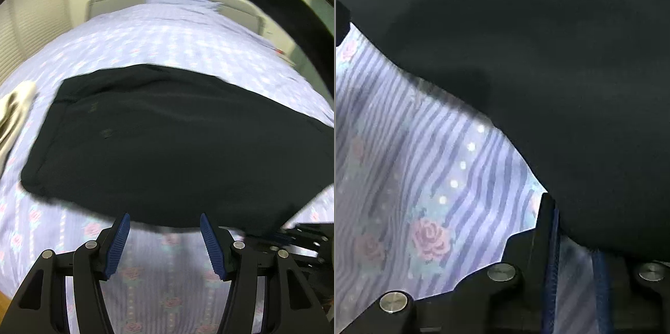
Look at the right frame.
Work out how far the surface at (496, 11) is from the camera's viewpoint. Give it in centimeters. Digits only.
12.5
Please report the distance between the lens and the surface at (478, 83). Give it in centimeters. Digits only.
12.5
please estimate depth for the surface at (622, 156)
Give it in centimeters. Digits only.
8.9
